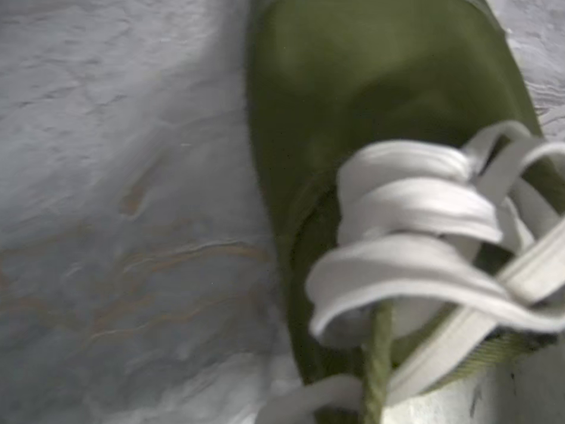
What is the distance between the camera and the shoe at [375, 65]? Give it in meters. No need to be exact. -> 0.12 meters
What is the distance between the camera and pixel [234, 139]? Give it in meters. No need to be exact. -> 0.16 meters
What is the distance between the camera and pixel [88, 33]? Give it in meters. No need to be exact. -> 0.16 meters
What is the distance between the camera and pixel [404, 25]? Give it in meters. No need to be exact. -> 0.12 meters
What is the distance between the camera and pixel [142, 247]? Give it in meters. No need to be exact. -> 0.15 meters
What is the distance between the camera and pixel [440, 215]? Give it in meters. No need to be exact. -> 0.07 meters
